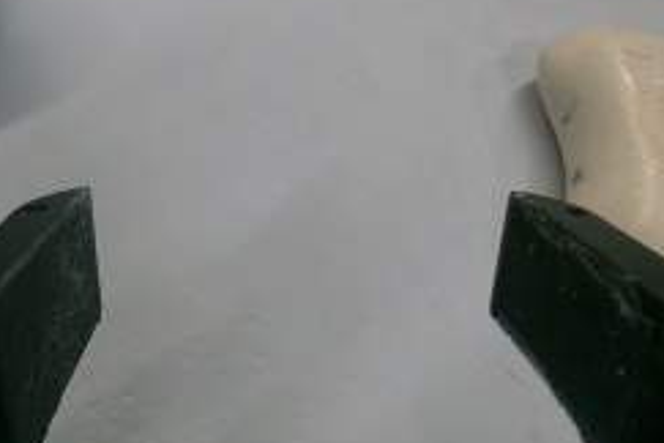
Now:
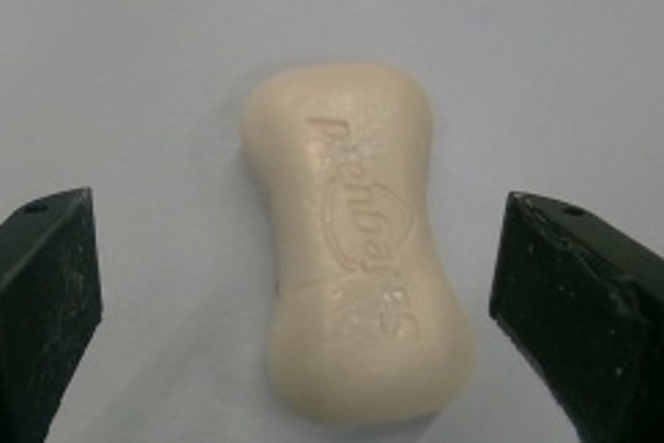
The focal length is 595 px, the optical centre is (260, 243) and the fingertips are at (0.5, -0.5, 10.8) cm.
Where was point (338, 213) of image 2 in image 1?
[651, 115]
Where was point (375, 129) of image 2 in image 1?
out of view
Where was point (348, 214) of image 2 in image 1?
[659, 118]
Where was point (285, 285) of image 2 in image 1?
[593, 167]
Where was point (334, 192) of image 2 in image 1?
[647, 100]
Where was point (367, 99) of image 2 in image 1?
[663, 50]
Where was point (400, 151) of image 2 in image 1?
out of view
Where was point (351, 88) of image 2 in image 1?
[651, 39]
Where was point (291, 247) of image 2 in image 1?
[602, 138]
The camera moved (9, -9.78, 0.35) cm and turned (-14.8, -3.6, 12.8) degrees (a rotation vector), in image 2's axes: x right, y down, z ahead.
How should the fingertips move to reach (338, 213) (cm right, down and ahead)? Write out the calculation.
Match in image 1: (651, 115)
Lens distortion: small
With the camera's turn undone = (651, 115) rotated by (14.8, 3.6, -12.8) degrees = (695, -177)
Parallax in y = -177 - 213 = -390 px
Pixels from centre = -177 - 243 = -420 px
Depth = (focal length × move down - pixels from centre × move ahead) / parallax = (595 × (-9.78) - (-420) × 0.35) / (-390) = (-5819.1 - (-147)) / (-390) = -5672.1 / (-390) = 14.5 cm
Right of the camera = (x - centre x) × depth / focal length = (338 - 260) × 14.5 / 595 = 1.9 cm
Down from the camera = (y - centre y) × depth / focal length = (213 - 243) × 14.5 / 595 = -0.7 cm
Offset = (right, down, depth) - fingertips = (1.9, -0.7, 14.5) - (0.5, -0.5, 10.8) = (1.4, -0.2, 3.7) cm
Between the fingers? no
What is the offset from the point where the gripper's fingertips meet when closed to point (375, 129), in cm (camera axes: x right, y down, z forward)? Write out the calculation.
Match in image 1: out of view, so can't triangulate
Depth by eye ≈ 14.8 cm
Right of the camera = (x - centre x) × depth / focal length = (375 - 260) × 14.8 / 595 = 2.9 cm
Down from the camera = (y - centre y) × depth / focal length = (129 - 243) × 14.8 / 595 = -2.8 cm
Offset = (right, down, depth) - fingertips = (2.9, -2.8, 14.8) - (0.5, -0.5, 10.8) = (2.4, -2.3, 4.0) cm
Between the fingers? no
